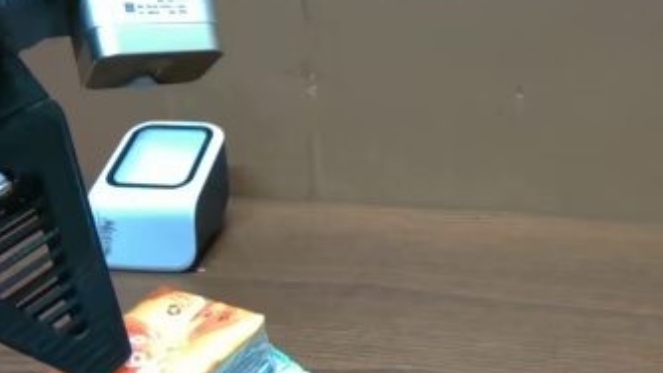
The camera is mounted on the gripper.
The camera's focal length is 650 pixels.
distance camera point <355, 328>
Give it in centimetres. 44.2 centimetres.
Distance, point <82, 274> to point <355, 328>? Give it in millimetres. 270 millimetres.
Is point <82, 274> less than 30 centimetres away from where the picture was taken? Yes.
